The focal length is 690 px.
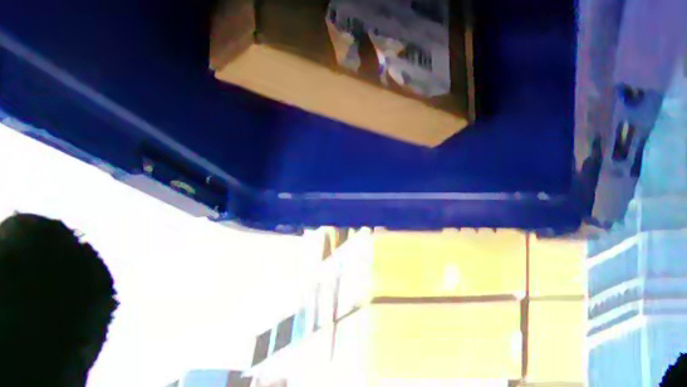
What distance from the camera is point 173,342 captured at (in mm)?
424

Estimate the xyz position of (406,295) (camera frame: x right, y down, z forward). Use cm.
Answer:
(3.4, 5.5, 36.5)

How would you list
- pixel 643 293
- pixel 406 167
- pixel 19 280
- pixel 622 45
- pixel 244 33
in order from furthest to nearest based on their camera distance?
pixel 406 167 → pixel 643 293 → pixel 244 33 → pixel 622 45 → pixel 19 280

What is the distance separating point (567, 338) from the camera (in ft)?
1.045

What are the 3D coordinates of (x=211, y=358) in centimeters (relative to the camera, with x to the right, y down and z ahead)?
(-7.5, 9.6, 40.9)

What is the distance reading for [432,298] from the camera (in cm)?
35.8

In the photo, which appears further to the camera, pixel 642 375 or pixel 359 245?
pixel 359 245

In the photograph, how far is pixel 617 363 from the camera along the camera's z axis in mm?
303

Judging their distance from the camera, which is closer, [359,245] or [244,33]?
[244,33]

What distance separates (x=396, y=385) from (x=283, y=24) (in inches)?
7.34

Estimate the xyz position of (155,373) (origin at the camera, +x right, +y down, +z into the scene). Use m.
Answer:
(-0.109, 0.108, 0.423)

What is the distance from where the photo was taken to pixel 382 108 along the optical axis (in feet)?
0.974

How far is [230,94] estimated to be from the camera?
33.3cm

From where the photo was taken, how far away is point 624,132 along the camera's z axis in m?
0.189

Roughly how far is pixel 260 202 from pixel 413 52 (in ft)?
0.389

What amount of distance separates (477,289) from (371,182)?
3.05 inches

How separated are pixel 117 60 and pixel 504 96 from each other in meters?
0.178

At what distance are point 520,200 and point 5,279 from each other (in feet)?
0.903

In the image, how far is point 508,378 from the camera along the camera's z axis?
0.325m

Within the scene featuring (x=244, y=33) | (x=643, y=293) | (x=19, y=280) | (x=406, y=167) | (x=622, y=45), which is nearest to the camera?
(x=19, y=280)

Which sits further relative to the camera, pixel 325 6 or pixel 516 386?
pixel 516 386

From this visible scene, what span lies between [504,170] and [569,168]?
1.26 inches

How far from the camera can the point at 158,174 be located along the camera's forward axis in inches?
12.00
